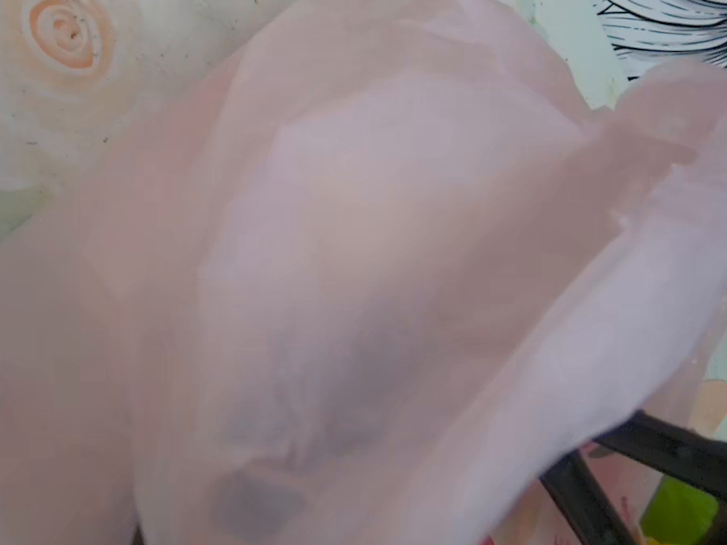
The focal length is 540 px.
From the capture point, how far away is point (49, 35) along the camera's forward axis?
155 mm

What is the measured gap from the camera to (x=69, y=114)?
16.0 centimetres

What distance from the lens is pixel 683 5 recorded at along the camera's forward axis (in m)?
0.56

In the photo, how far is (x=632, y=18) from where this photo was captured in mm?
584

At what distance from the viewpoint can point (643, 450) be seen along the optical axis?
0.16 m

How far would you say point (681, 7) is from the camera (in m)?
0.57

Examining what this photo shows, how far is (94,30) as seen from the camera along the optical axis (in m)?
0.17

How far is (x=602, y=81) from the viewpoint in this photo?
568mm

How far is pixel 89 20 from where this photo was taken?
16.7cm
